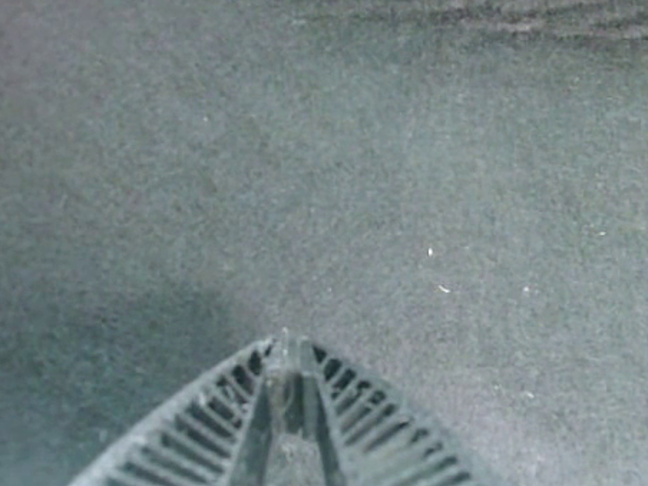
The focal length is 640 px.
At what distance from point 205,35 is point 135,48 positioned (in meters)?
0.018

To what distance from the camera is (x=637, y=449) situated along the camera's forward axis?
16.0 cm

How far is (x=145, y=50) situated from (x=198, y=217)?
0.153 ft

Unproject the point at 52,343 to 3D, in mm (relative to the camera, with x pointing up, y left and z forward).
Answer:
(-23, 62, 151)

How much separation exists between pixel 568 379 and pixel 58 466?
0.403 feet

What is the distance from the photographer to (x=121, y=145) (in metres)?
0.165

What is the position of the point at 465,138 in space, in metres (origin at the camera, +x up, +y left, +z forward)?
(0.029, -0.039, 0.176)

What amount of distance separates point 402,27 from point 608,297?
9.3 centimetres

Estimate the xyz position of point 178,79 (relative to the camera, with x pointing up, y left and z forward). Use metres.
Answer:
(0.042, 0.038, 0.171)

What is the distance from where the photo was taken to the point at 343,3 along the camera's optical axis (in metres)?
0.182

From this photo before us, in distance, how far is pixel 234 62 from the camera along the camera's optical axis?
17.4 centimetres

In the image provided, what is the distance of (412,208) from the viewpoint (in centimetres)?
17.0

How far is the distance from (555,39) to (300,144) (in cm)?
8.2

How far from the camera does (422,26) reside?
183 mm

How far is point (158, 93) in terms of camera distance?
169 mm

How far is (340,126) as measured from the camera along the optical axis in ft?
0.566

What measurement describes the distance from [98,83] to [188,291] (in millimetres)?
58

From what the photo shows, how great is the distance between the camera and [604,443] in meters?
0.159
